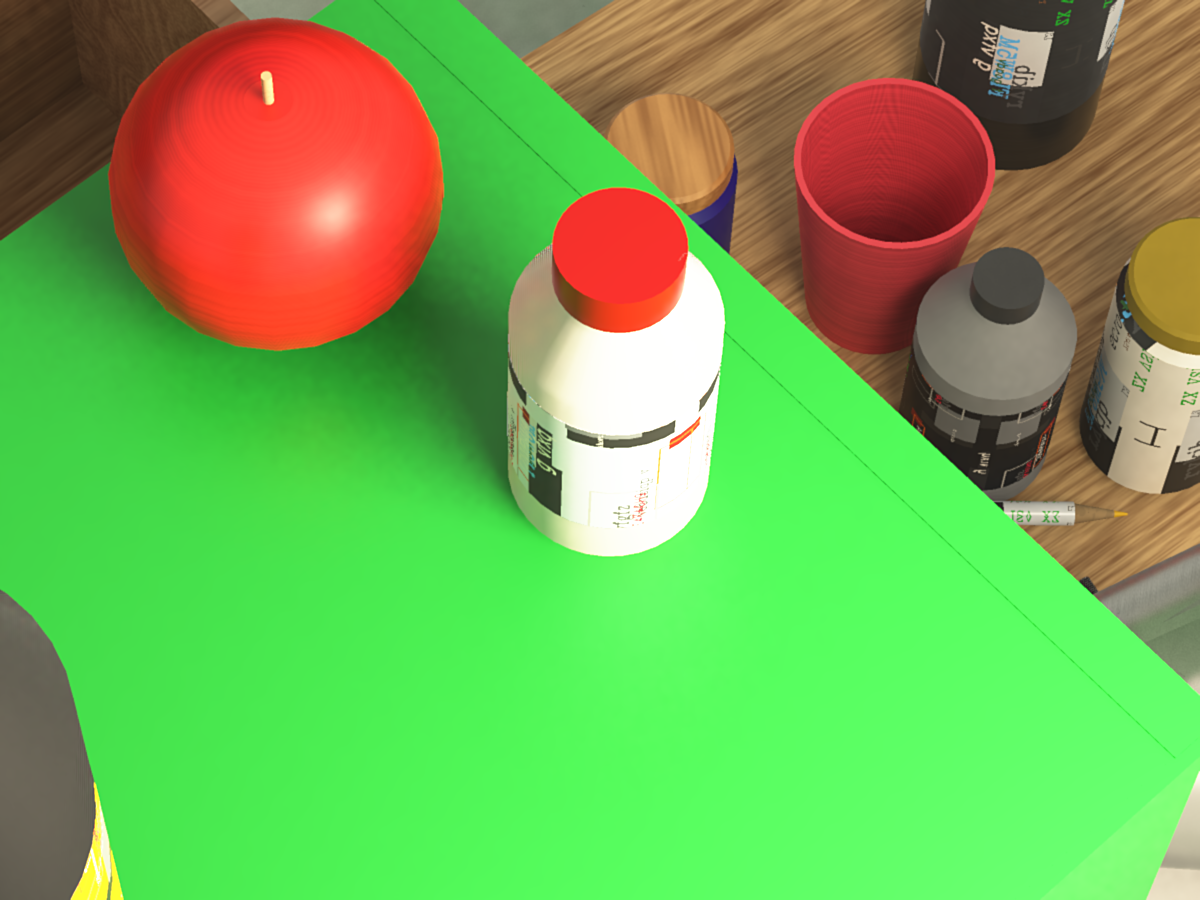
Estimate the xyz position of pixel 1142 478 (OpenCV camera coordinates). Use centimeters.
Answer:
(24.0, 1.3, 166.2)

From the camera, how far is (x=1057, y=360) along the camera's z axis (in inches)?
62.64

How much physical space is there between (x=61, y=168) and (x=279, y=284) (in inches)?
11.14

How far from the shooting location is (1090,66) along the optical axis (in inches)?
66.92

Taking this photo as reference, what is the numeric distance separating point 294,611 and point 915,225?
2.798 ft

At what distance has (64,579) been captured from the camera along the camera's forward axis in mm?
903

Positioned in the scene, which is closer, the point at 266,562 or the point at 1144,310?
the point at 266,562

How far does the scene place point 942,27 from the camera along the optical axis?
5.562ft

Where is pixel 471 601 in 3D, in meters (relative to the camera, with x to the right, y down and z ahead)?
(-0.031, 0.036, 0.903)

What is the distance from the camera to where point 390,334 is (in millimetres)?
937

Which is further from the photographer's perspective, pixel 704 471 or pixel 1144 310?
pixel 1144 310

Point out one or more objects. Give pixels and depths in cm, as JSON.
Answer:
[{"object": "cup", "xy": [885, 192], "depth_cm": 170.3}]

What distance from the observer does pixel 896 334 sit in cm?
169.1

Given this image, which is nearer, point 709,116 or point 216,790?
point 216,790

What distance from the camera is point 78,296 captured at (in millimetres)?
940

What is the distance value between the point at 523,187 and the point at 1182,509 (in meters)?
0.78

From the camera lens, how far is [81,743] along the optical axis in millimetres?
692

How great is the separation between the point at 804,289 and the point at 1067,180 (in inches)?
5.58
